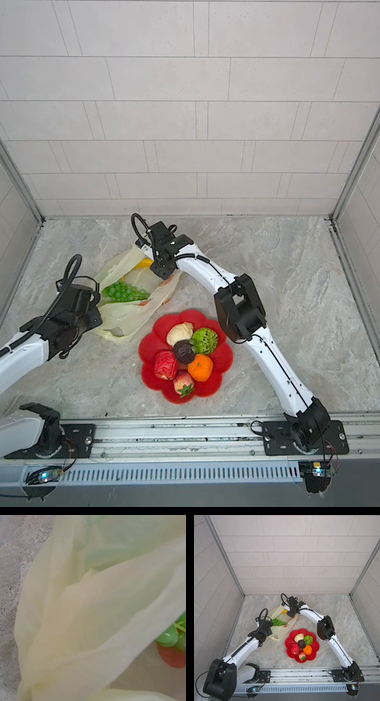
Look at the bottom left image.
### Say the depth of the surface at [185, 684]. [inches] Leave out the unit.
8.3

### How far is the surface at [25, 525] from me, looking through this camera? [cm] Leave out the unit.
17.6

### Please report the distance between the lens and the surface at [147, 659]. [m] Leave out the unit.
0.202

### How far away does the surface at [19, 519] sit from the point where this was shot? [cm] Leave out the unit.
17.4

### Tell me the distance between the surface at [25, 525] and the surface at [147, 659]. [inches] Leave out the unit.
6.5

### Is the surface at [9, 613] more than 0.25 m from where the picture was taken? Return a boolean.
False

